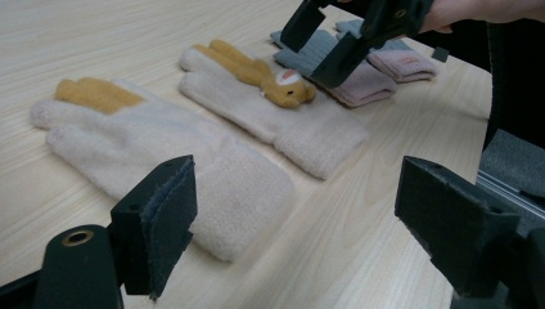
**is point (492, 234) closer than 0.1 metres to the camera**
Yes

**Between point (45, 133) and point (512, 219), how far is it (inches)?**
10.3

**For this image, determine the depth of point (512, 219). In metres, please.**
0.065

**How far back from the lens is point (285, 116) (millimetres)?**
243

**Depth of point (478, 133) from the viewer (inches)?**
11.6

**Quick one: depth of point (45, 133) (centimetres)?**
20.1

